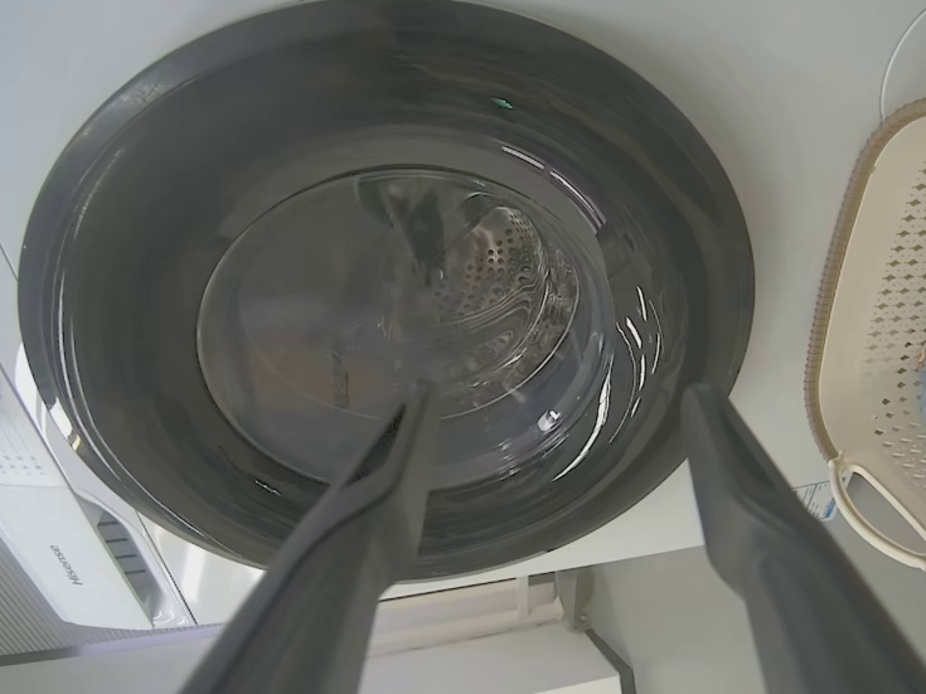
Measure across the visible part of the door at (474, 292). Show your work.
True size ≈ 43.6 cm
Opposite edges: (25, 253), (750, 316)
Size in pixels = √((750 − 25)² + (316 − 253)²) = 728 px
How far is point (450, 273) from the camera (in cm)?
47.1
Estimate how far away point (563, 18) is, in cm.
35.2
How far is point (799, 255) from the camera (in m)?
0.473
